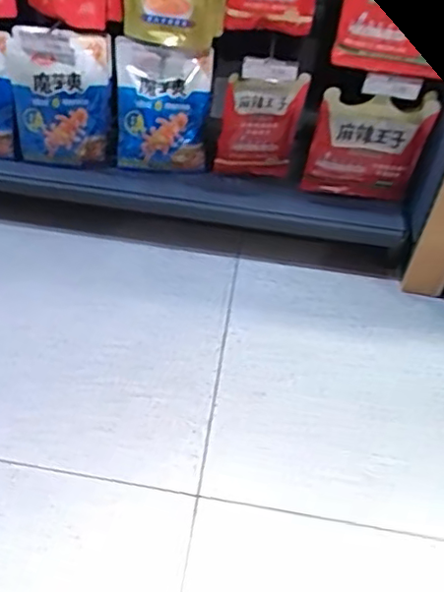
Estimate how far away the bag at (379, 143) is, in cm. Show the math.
Edge pixels: (301, 188), (436, 93)
Actual size ≈ 33.4 cm
Size in the image = √((436 − 301)² + (188 − 93)²) = 165 px
Focal length ≈ 620 px
Depth = focal length × actual size / size in the image = 620 × 33.4 / 165 = 125.5 cm
